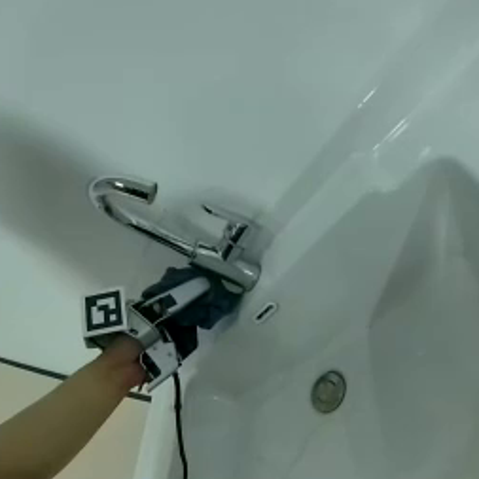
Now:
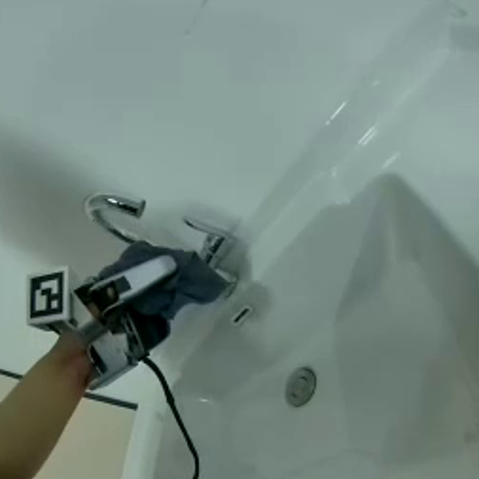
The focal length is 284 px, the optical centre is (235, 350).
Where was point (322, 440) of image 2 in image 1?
[353, 452]
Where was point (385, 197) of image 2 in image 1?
[437, 184]
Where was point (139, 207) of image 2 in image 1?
[150, 191]
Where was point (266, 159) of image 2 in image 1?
[294, 138]
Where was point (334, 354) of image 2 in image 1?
[368, 358]
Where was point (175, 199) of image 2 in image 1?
[191, 184]
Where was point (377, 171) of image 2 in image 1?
[429, 154]
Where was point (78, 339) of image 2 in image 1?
moved
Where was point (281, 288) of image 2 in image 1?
[310, 282]
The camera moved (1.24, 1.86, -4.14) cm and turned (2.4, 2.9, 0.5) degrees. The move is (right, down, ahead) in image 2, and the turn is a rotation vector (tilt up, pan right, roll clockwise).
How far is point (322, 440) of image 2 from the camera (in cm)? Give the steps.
Same point in image 1: (353, 452)
Lens distortion: too large to triangulate
Depth by eye ≈ 38.9 cm
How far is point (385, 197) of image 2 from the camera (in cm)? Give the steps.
Same point in image 1: (437, 184)
Lens distortion: too large to triangulate
Depth by eye ≈ 27.7 cm
